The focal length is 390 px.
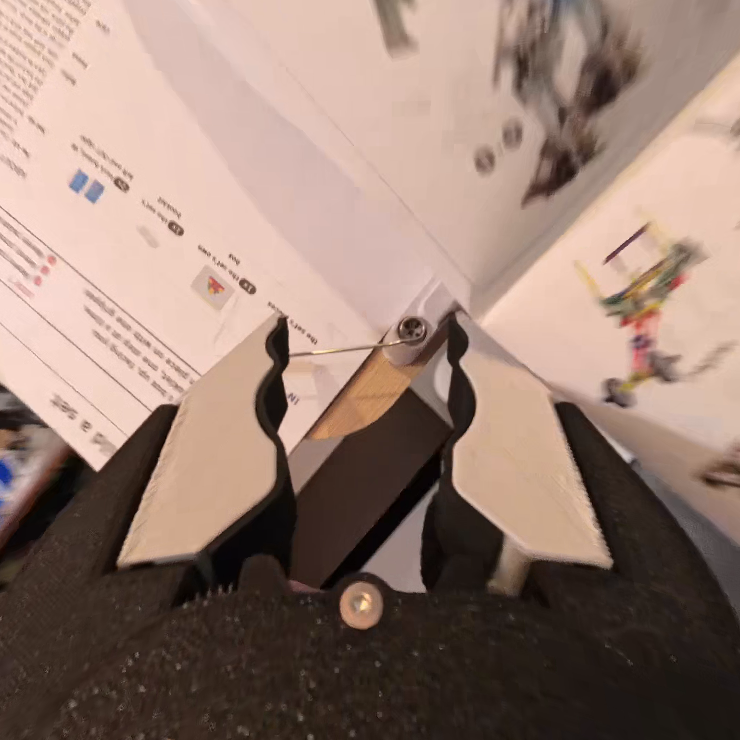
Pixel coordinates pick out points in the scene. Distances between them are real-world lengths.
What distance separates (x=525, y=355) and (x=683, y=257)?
1.63 inches

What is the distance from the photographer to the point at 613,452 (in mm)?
79

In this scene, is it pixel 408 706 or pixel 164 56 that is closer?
pixel 408 706

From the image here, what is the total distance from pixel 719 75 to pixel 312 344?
0.486ft

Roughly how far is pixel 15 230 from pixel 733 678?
281mm

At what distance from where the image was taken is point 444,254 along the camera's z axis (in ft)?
0.406

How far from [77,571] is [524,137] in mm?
143

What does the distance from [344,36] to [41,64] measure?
6.94 inches

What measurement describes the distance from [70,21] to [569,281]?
0.835 feet

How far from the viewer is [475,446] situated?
8.0cm

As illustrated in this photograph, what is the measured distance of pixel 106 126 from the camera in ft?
0.590

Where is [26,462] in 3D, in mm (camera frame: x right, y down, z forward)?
(-1392, 372, 1589)

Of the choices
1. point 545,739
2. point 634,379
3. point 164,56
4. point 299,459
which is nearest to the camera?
point 545,739

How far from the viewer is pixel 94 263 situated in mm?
184

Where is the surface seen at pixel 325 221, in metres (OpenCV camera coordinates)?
(-0.019, -0.066, 0.169)

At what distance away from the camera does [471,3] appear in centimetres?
10.2

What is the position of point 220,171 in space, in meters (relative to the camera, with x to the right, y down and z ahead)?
(-0.068, -0.091, 0.175)

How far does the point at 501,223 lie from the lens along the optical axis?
0.118m

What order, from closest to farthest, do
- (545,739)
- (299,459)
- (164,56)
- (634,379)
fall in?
(545,739)
(634,379)
(164,56)
(299,459)

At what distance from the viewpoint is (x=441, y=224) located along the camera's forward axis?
12.1 centimetres

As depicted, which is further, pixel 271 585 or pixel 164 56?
pixel 164 56

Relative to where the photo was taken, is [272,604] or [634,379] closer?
[272,604]

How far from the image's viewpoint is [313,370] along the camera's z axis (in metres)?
0.173
